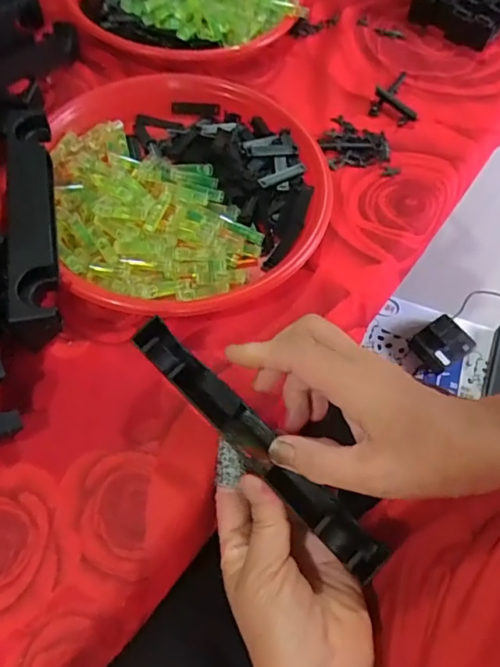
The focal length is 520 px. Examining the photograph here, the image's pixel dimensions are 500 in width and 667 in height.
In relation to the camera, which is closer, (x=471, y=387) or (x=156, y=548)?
(x=156, y=548)

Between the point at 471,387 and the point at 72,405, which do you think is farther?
the point at 471,387

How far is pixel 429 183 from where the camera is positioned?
0.481 m

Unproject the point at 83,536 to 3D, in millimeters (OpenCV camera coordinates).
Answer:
(-104, 127, 324)

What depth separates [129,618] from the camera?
12.85 inches

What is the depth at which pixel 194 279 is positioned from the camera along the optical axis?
15.77 inches

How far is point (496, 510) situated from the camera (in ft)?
0.991

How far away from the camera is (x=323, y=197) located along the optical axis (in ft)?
1.378

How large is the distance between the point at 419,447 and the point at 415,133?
1.194 ft

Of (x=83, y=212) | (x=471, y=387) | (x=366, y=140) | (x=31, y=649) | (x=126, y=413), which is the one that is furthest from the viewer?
(x=471, y=387)

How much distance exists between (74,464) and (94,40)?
0.416 metres

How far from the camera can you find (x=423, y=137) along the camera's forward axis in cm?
51.1

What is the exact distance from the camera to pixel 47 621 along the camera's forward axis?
29.9 centimetres

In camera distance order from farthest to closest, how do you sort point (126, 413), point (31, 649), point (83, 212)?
point (83, 212)
point (126, 413)
point (31, 649)

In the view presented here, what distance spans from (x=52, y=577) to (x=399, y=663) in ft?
0.675

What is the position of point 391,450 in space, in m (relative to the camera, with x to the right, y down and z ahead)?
(0.072, 0.060, 0.264)

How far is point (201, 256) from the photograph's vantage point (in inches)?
15.92

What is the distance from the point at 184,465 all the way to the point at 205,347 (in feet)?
0.288

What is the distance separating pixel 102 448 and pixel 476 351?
71.7cm

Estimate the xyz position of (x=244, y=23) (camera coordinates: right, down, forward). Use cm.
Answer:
(-0.6, -31.4, 52.3)

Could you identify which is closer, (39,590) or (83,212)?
(39,590)

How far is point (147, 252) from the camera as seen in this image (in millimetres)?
394

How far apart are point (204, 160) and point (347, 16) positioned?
0.932 feet
